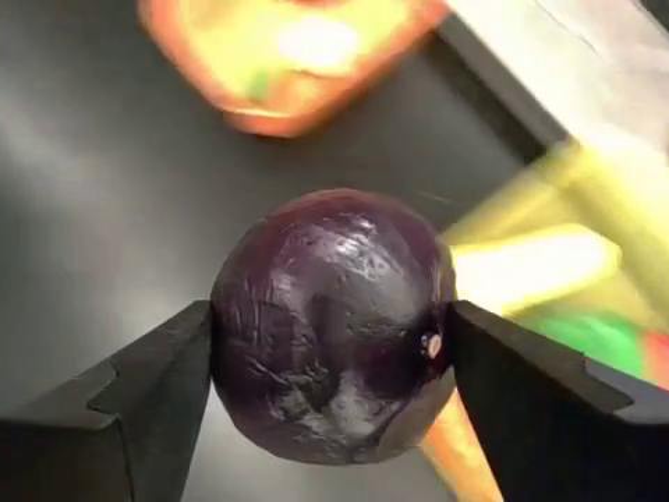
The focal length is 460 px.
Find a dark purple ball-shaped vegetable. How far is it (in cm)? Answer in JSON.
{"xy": [333, 324], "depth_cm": 8.9}
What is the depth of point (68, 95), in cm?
30.5
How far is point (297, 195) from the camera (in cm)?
29.8
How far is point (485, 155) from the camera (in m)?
0.30
